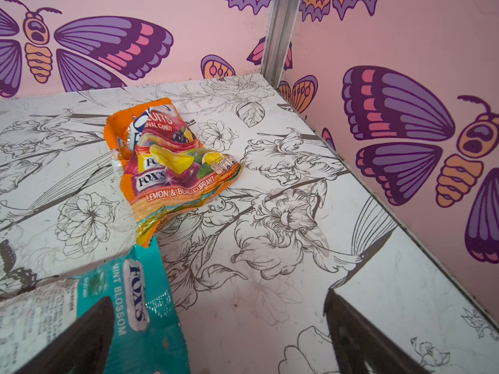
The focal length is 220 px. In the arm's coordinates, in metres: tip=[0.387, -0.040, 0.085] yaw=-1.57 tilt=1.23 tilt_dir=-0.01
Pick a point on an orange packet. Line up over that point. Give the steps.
Orange packet: at (173, 165)
Where the gripper would land: (216, 345)
Error right in the picture ≈ -0.042 m
Error up in the picture ≈ 0.120 m
Picture right, in the arm's axes = (cos(yaw), sin(yaw)) = (cos(-1.57), sin(-1.57)) = (0.001, -1.000)
Picture up, in the arm's axes = (-sin(yaw), cos(yaw)) = (1.000, 0.001)
Move = error right · picture right + error up · picture up = -0.042 · (0.001, -1.000) + 0.120 · (1.000, 0.001) = (0.120, 0.042) m
Target = tip + move = (0.387, -0.040) + (0.120, 0.042) = (0.507, 0.002) m
Distance to move = √(0.120² + 0.042²) = 0.127 m
Already lined up (within 0.02 m)? 0.127 ≥ 0.02, so no
